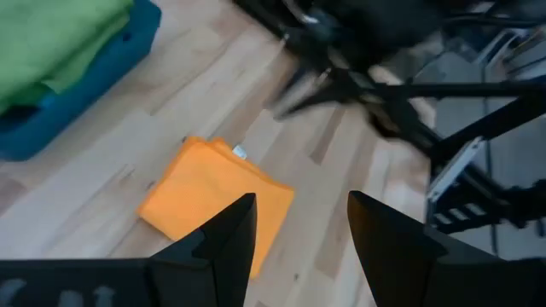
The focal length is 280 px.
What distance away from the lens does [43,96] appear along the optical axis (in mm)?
292

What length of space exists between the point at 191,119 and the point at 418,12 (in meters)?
0.302

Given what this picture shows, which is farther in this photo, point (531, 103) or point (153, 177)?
point (531, 103)

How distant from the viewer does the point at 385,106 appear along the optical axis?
0.253 metres

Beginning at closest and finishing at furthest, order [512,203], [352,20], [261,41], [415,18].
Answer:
[415,18], [352,20], [261,41], [512,203]

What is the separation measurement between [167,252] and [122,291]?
2.6cm

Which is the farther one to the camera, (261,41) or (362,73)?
(261,41)

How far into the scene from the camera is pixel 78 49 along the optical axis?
30.9 cm

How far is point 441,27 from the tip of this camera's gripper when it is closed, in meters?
0.174

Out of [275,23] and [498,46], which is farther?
[498,46]

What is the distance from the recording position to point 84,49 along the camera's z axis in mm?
316

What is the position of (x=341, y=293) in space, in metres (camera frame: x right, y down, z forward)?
(0.091, 0.188, 0.376)

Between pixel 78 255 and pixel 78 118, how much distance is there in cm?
15.7

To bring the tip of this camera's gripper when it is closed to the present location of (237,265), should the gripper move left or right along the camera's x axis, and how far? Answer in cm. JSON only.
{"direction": "left", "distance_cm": 2.0}

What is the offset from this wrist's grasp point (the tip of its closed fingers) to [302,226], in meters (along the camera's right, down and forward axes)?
(0.028, 0.081, 0.286)

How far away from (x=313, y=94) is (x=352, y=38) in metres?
0.058

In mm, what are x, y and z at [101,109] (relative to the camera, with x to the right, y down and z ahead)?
(-217, -58, 341)

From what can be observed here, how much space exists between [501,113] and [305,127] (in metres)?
0.359

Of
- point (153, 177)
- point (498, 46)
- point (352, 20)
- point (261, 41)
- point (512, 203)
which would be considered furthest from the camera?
point (498, 46)

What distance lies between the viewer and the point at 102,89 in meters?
0.341

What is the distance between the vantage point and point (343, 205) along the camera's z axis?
1.468ft

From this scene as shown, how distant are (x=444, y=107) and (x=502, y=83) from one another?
2.363 meters

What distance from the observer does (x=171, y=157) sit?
35.5 cm

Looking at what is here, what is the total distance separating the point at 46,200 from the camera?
0.276 meters

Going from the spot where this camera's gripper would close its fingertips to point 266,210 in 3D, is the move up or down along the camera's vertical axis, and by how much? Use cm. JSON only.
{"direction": "down", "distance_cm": 5.2}

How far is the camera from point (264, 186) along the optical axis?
1.241 ft

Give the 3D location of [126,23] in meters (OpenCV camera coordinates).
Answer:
(-0.196, -0.176, 0.361)
